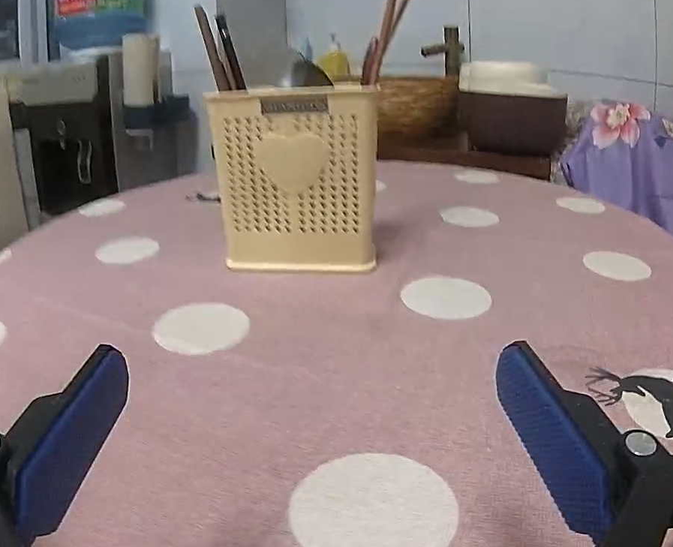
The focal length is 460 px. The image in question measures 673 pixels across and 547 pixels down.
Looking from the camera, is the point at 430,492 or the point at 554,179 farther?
the point at 554,179

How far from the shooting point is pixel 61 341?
29.0cm

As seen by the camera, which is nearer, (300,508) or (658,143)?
(300,508)

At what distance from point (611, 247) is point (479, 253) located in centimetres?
15.4

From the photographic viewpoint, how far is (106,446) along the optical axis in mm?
206

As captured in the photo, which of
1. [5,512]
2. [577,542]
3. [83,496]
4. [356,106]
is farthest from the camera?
[356,106]

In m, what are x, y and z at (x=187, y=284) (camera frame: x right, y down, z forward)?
(-0.127, 0.011, 0.381)

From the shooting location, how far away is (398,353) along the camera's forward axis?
0.287 metres

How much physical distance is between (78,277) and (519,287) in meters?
0.393

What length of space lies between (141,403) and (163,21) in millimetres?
1160

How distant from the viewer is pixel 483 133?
86.8 centimetres

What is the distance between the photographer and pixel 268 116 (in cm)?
34.3

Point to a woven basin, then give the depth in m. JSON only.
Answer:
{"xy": [416, 103], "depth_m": 0.948}

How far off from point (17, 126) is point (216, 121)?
1.024 m

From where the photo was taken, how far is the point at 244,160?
361 mm

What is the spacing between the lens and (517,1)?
1090mm

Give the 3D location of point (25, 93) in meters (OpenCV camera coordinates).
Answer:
(-0.820, -0.451, 0.944)

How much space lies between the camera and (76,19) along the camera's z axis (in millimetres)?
865
